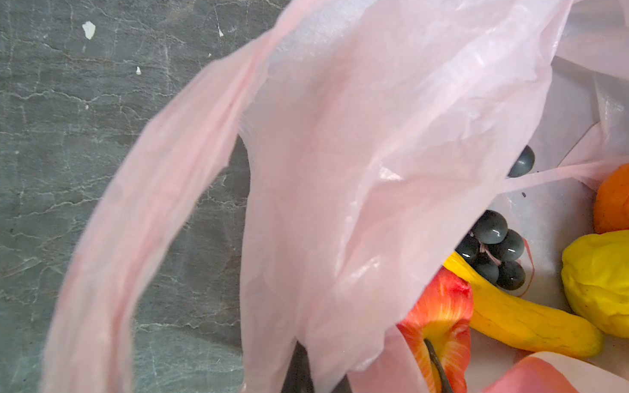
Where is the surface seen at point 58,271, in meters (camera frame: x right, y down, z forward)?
(-0.122, 0.033, 0.139)

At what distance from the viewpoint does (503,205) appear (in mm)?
210

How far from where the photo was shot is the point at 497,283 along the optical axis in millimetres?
187

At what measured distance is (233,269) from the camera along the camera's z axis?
0.16m

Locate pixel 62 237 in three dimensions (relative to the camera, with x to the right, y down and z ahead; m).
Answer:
(-0.122, 0.019, 0.142)

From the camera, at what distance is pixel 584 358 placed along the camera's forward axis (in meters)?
0.18

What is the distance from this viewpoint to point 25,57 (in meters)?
0.15

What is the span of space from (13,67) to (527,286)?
33.4 centimetres

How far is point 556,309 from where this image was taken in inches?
7.24

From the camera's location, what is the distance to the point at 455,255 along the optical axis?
164mm

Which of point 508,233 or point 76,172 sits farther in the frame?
point 508,233

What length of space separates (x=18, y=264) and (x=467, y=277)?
230 mm

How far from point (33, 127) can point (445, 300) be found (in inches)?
8.74

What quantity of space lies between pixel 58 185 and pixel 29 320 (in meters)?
0.06

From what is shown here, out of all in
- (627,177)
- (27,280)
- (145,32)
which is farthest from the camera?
(627,177)

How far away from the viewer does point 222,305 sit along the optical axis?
0.15 metres

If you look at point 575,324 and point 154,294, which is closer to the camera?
point 154,294

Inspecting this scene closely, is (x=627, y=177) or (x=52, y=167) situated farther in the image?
(x=627, y=177)

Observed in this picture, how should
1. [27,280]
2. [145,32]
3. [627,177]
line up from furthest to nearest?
1. [627,177]
2. [145,32]
3. [27,280]

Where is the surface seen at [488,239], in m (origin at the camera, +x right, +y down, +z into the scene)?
(0.107, 0.024, 0.176)

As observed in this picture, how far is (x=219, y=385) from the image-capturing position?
0.14 metres

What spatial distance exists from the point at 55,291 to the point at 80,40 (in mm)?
126

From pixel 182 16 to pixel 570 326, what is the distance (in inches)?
11.87
